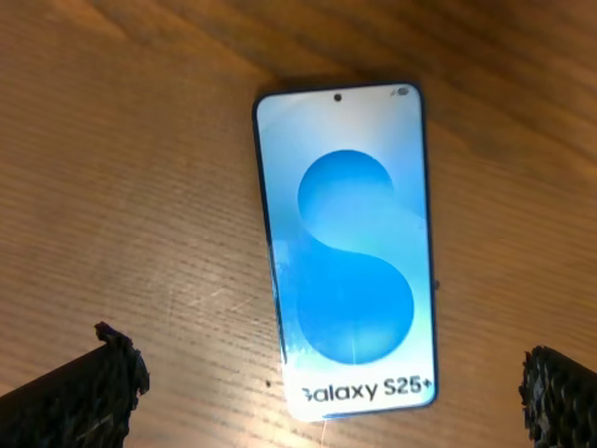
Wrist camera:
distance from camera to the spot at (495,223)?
About 7.4 in from the camera.
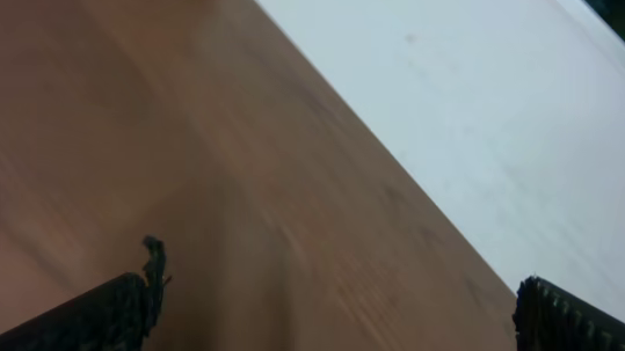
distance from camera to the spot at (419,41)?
About 24.1 in from the camera.
